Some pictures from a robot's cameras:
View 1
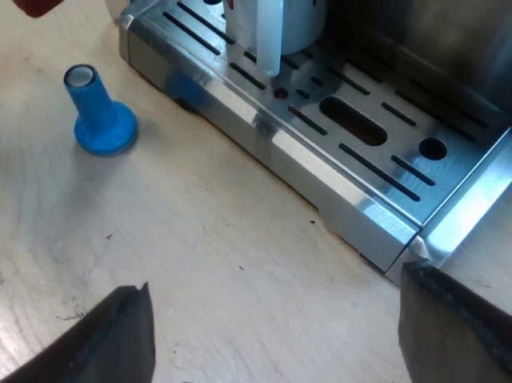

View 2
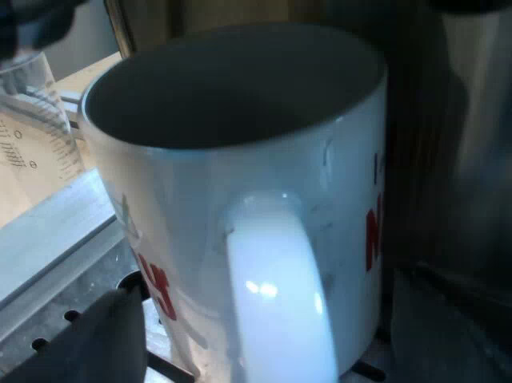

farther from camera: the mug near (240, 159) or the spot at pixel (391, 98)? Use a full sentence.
Comparing the mug near (240, 159) with the spot at pixel (391, 98), the object at greater depth is the spot at pixel (391, 98).
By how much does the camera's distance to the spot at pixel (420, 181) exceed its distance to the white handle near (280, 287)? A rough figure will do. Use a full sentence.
From the camera, the spot at pixel (420, 181) is more distant than the white handle near (280, 287) by 8 centimeters.
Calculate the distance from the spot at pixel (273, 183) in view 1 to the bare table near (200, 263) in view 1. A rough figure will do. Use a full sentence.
The actual distance between the spot at pixel (273, 183) in view 1 and the bare table near (200, 263) in view 1 is close to 9 centimeters.
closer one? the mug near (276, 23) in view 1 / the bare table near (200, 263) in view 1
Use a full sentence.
Weighing the mug near (276, 23) in view 1 against the bare table near (200, 263) in view 1 for camera distance, the nearer is the mug.
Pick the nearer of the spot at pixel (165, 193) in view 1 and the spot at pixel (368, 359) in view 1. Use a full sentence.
When the spot at pixel (165, 193) in view 1 and the spot at pixel (368, 359) in view 1 are compared by distance to the camera, the closer is the spot at pixel (368, 359) in view 1.
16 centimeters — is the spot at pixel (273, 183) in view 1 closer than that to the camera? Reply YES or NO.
NO
